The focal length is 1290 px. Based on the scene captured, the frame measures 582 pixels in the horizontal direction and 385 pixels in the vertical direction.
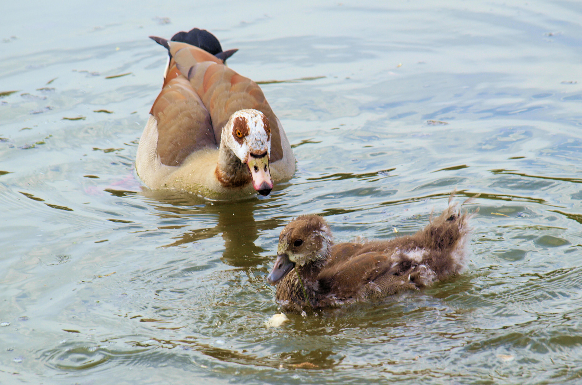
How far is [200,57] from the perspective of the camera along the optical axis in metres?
19.5

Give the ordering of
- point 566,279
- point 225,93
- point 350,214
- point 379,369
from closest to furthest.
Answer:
point 379,369
point 566,279
point 350,214
point 225,93

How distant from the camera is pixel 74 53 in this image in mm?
25453

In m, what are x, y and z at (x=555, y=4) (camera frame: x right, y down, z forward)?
(5.62, -4.01, 27.33)

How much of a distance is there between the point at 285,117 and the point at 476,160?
5.21 m

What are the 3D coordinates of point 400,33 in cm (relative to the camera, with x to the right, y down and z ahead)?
(229, -334, 2692)

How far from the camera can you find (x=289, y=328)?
1037cm

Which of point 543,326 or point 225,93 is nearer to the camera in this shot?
point 543,326

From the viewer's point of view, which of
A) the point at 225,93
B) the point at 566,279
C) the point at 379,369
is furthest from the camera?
the point at 225,93

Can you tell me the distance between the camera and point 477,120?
19000 millimetres

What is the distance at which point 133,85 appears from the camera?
2309 centimetres

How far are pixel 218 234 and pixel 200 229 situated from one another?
392mm

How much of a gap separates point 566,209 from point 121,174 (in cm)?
690

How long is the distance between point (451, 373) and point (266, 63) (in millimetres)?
16317

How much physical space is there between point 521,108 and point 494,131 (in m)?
1.49

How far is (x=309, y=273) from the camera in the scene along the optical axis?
11195mm

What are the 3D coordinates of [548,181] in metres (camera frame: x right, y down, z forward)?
(2.97, -0.13, 14.84)

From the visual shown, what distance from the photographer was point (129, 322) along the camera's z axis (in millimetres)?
10437

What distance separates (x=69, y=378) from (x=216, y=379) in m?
1.09

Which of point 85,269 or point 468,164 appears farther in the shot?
point 468,164

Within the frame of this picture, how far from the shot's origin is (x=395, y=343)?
9.63m

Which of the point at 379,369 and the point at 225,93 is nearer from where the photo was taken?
the point at 379,369

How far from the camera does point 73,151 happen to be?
18.7 m
